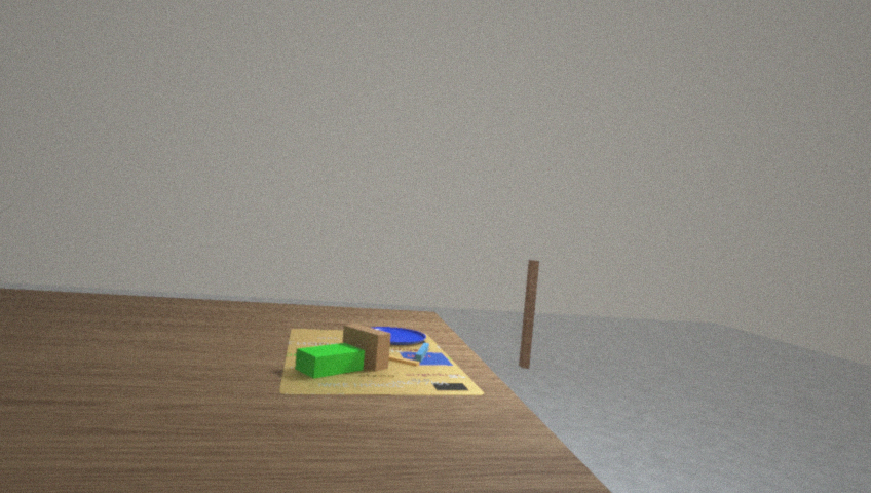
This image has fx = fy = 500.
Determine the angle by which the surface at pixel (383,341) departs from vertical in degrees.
0
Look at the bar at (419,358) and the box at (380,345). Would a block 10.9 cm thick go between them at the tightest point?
no
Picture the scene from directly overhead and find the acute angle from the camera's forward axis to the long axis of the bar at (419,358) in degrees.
7
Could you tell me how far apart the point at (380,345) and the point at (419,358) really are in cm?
11.0
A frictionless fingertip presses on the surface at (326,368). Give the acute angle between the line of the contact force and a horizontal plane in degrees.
0
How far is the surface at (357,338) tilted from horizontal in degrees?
90
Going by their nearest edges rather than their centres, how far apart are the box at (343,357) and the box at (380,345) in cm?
0.7
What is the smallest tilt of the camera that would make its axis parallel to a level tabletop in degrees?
2
